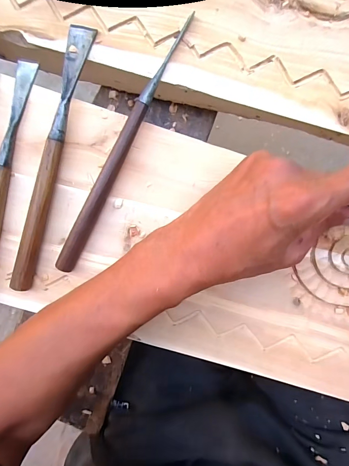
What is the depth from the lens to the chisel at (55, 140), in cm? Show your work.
Opposite edges: (84, 26), (15, 291)
True span across the line of sight ≈ 25.9 cm
Apparent span = √((84 - 15)² + (291 - 26)²) = 274 px
Focal length ≈ 300 px
Distance = focal length · true span / apparent span = 300 · 25.9 / 274 = 28.4 cm
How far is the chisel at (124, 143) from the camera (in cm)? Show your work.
Opposite edges: (193, 12), (62, 272)
True span across the line of sight ≈ 26.9 cm
Apparent span = √((193 - 62)² + (272 - 12)²) = 291 px
Distance = focal length · true span / apparent span = 300 · 26.9 / 291 = 27.7 cm
